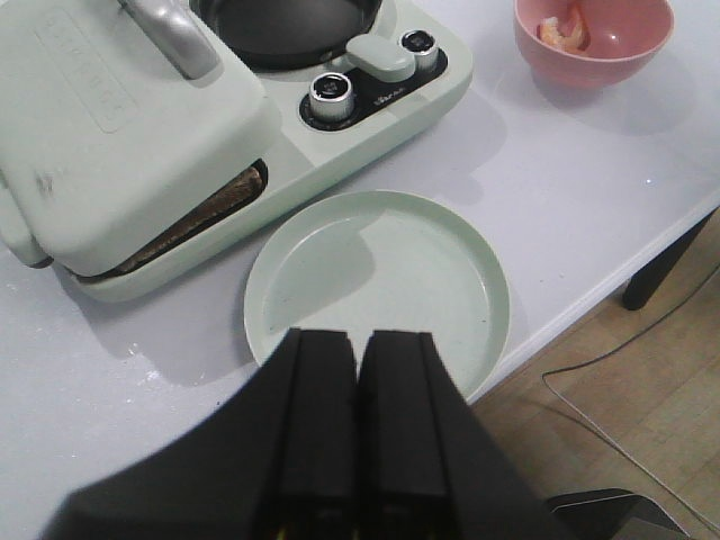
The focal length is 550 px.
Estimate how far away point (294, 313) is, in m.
0.39
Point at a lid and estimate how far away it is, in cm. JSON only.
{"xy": [116, 141], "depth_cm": 33.5}
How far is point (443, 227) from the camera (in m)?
0.42
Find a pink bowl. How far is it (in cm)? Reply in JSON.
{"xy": [628, 28], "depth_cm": 51.3}
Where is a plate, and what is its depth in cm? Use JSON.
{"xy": [368, 261], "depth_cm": 41.3}
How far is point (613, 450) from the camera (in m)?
1.10
